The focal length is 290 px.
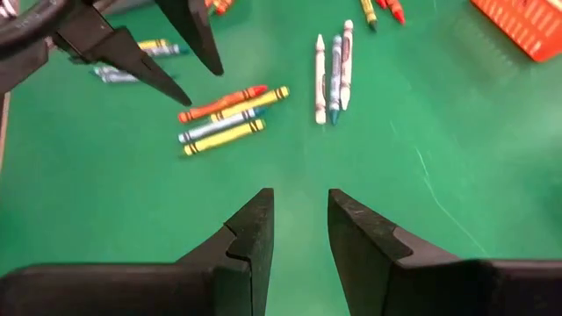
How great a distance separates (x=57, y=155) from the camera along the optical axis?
307 mm

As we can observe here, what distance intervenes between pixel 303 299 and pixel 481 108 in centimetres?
21.3

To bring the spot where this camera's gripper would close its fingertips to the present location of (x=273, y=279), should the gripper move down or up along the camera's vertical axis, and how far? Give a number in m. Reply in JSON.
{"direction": "down", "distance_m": 0.080}

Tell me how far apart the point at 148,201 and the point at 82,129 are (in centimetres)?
12.5

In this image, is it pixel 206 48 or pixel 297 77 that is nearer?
pixel 206 48

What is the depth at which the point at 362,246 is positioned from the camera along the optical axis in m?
0.075

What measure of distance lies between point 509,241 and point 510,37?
176 millimetres

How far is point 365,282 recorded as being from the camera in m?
0.073

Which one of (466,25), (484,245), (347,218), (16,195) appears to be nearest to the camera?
(347,218)

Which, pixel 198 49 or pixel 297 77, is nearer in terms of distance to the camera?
pixel 198 49

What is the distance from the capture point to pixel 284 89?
0.883ft

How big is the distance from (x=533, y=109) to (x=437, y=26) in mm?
108

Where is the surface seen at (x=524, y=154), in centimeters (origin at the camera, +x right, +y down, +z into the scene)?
(19.0, -0.1, 21.8)

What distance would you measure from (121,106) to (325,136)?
22.4 cm

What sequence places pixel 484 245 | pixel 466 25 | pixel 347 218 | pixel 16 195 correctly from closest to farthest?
1. pixel 347 218
2. pixel 484 245
3. pixel 466 25
4. pixel 16 195

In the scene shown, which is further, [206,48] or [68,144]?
[68,144]

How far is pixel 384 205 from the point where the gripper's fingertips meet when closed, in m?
0.140

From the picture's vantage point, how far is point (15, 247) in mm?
283

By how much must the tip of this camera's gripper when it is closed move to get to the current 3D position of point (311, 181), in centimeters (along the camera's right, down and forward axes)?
(1.7, 0.3, 13.5)

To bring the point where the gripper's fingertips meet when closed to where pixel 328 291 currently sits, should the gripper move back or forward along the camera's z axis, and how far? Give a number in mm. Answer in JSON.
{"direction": "forward", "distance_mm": 106}

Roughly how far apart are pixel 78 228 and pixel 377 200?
280mm

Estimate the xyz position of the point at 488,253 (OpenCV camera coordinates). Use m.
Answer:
(0.151, 0.070, 0.203)

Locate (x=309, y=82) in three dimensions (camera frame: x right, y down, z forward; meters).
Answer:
(0.029, -0.070, 0.274)

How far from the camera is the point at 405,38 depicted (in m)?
0.269

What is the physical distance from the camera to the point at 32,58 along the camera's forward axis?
138 millimetres

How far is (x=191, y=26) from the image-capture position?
0.204m

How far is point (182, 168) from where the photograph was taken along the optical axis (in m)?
0.273
